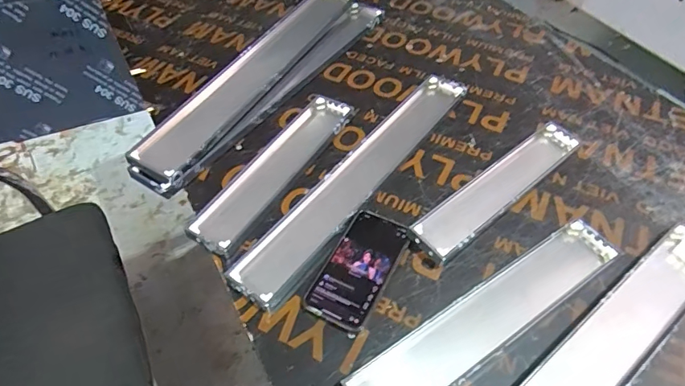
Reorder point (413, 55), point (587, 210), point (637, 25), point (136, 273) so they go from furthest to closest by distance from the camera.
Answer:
point (637, 25) > point (136, 273) > point (413, 55) > point (587, 210)

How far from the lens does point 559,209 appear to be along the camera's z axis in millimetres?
614

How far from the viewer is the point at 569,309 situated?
1.702ft

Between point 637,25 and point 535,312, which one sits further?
point 637,25

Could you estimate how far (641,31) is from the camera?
1663mm

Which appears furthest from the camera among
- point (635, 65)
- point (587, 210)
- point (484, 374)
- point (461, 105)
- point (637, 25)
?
point (635, 65)

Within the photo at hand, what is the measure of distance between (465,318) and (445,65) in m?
0.498

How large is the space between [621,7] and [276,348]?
181.4 centimetres

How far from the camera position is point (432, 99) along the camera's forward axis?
0.784m

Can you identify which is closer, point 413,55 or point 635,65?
point 413,55

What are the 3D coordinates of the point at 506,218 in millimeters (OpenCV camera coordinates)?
(220, 34, 611)

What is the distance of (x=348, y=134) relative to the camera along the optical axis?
0.711m

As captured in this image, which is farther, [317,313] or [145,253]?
[145,253]

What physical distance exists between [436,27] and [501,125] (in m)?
0.305

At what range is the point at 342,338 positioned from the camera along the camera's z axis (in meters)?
0.498

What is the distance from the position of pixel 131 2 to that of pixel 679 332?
1096mm

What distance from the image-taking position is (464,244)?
564mm

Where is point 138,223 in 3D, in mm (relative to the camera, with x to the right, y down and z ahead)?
(-669, 99, 1489)

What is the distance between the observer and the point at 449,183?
2.132ft

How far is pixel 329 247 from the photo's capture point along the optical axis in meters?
0.564

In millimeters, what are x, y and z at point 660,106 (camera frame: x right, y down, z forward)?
(532, -145, 759)

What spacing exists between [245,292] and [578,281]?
39.6cm

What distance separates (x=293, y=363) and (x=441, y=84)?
531 mm
